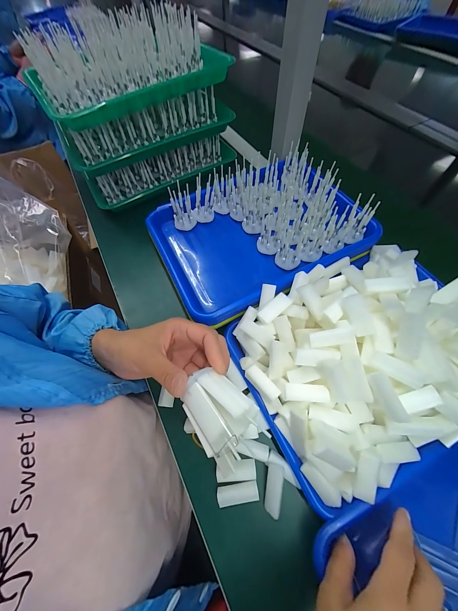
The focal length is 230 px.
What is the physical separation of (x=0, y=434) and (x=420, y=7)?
1.975m

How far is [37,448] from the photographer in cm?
16.5

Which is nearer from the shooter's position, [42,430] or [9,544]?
[9,544]

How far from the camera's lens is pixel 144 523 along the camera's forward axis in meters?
0.215

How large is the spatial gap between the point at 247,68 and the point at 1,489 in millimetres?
1605

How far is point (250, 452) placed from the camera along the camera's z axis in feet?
0.890

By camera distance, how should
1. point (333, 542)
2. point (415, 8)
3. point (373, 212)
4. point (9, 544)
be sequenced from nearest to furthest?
point (9, 544) → point (333, 542) → point (373, 212) → point (415, 8)

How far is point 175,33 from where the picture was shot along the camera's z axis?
0.447 metres

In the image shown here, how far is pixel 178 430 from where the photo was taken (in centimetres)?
29.5

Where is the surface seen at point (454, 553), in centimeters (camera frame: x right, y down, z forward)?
(22.1, 24.3, 22.5)

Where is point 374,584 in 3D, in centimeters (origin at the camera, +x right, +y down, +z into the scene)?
(11.3, 21.6, 17.8)

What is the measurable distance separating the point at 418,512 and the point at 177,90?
66.2 cm

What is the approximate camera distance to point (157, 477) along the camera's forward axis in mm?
265

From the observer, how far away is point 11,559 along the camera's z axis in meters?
0.134

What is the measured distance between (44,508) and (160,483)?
143 mm

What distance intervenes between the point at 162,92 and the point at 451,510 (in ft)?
2.246

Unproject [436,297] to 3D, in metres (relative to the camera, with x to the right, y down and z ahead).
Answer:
(0.248, -0.010, 0.274)

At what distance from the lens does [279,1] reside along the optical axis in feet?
4.297

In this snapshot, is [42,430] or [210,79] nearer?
[42,430]

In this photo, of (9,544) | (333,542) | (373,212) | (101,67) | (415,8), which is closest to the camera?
(9,544)

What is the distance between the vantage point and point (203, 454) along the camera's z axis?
280mm

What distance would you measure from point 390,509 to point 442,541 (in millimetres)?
60

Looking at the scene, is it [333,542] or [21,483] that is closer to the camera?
[21,483]
